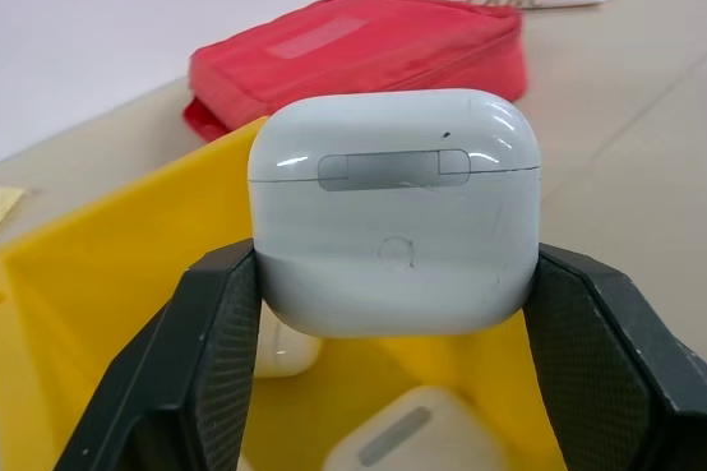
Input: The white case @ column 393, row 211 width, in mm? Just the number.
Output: 50
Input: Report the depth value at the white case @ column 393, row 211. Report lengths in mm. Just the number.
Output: 86
